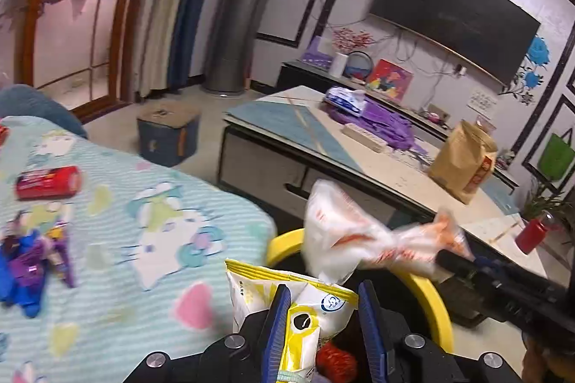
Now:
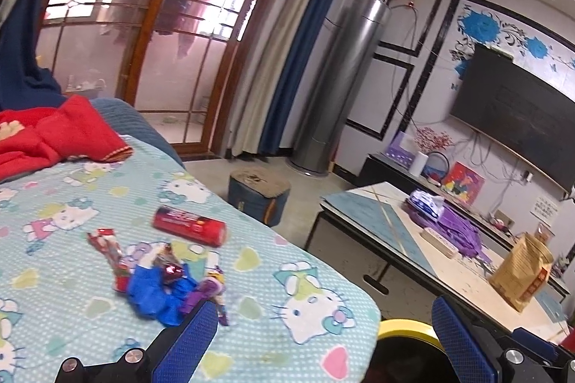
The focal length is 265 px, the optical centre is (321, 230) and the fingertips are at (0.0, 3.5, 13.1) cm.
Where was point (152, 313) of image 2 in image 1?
[5, 298]
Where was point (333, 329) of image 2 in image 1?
[192, 260]
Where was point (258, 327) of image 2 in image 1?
[105, 279]
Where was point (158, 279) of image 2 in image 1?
[5, 258]
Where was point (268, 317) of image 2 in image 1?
[115, 263]
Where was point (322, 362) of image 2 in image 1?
[175, 310]
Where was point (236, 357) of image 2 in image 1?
[84, 324]
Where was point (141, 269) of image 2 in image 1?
out of view
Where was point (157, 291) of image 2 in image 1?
[5, 271]
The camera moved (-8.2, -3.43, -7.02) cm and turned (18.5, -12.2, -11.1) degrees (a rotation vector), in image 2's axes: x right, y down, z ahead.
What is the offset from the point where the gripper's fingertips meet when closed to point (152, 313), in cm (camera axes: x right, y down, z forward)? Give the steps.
In image 1: (5, 298)
Lens distortion: too large to triangulate
Depth by eye ~ 18.2 cm
Right of the camera ~ -14.3 cm
Down from the camera ~ 7.1 cm
From the fingertips = (right, down, depth) - fingertips = (-14.3, 7.1, 18.2) - (0.0, 3.5, 13.1) = (-14.3, 3.6, 5.1) cm
Would closing now pinch that exact spot? no
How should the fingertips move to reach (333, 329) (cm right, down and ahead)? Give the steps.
In image 1: (192, 260)
Lens distortion: too large to triangulate
Depth by eye ~ 26.5 cm
Right of the camera ~ 1.3 cm
Down from the camera ~ 10.4 cm
From the fingertips = (right, down, depth) - fingertips = (1.3, 10.4, 26.5) - (0.0, 3.5, 13.1) = (1.3, 6.9, 13.4) cm
Would closing now pinch that exact spot? no
